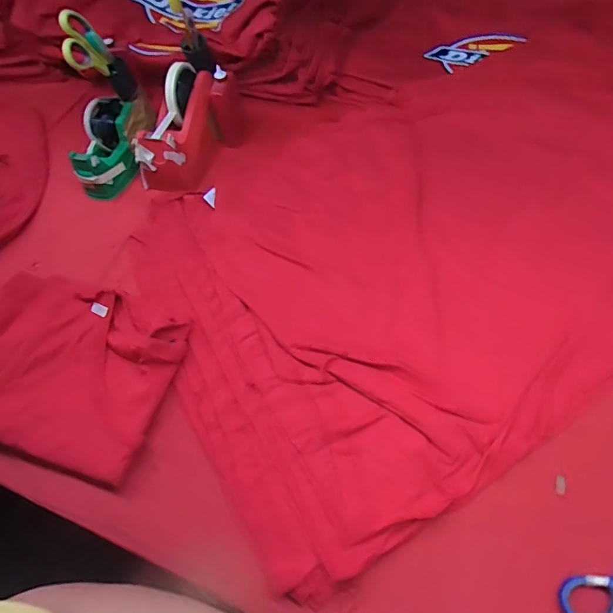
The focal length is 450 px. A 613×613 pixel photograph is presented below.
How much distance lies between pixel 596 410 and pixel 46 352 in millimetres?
613

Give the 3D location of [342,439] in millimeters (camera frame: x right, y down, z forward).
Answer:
(37, 138, 469)

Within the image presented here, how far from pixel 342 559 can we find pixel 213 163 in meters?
0.569

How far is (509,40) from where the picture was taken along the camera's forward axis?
2.476 ft

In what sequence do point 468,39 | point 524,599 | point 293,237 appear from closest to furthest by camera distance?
point 524,599 < point 293,237 < point 468,39

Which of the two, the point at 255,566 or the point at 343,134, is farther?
the point at 343,134

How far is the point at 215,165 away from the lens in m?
0.707

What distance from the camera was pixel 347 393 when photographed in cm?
48.9

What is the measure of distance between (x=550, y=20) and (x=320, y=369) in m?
0.710

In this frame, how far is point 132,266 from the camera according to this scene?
0.622m

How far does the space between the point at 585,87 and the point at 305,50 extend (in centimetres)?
41.4

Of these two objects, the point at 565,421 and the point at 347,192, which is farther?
the point at 347,192

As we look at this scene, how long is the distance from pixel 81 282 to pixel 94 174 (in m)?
0.162

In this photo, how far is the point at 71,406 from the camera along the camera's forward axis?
1.675 ft

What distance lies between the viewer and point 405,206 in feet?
2.025

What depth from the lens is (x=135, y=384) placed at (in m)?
0.510

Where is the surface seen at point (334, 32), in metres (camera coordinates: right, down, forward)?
(0.046, -0.446, 0.735)

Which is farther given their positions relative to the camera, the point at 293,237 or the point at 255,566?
the point at 293,237

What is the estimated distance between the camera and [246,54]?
708 mm

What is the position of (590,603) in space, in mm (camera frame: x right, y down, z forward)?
(241, 252, 383)

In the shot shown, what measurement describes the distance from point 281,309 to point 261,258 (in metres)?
0.079

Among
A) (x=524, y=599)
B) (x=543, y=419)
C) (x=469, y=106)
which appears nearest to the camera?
(x=524, y=599)

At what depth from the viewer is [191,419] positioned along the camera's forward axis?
1.643 feet
